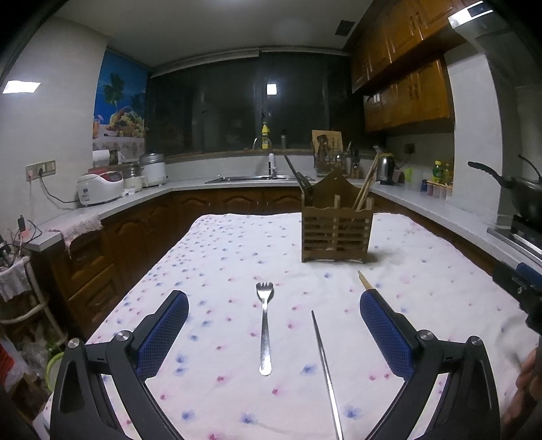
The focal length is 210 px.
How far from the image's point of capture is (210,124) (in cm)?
217.8

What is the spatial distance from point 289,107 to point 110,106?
2007 mm

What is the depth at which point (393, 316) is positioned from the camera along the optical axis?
71mm

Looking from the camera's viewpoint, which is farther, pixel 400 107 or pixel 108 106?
pixel 108 106

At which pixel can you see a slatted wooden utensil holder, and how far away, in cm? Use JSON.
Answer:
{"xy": [336, 233], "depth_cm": 41.2}

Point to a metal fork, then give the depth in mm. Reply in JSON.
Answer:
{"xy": [265, 330], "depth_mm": 248}

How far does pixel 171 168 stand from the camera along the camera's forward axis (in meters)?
2.10

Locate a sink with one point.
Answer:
[247,178]

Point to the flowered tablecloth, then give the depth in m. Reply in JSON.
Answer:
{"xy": [220, 257], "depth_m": 0.448}

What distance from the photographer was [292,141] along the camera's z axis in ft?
7.04

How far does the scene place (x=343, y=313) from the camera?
26.8cm

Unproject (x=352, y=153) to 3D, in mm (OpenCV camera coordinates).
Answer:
(777, -673, 1811)

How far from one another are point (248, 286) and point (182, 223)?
141.9cm

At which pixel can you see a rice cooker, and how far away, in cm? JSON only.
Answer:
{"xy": [98, 188], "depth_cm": 97.1}

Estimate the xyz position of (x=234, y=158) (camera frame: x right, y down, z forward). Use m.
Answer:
(-0.352, -0.655, 2.025)

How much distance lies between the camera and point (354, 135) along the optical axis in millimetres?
2039

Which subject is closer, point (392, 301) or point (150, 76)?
point (392, 301)

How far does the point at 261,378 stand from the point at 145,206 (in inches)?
54.35

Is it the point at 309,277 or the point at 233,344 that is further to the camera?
the point at 309,277

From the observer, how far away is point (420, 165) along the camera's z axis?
52.72 inches

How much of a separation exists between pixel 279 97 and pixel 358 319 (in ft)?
7.64

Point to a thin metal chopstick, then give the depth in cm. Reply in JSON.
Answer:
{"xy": [326, 372], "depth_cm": 18.0}

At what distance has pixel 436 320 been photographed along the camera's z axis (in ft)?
0.71
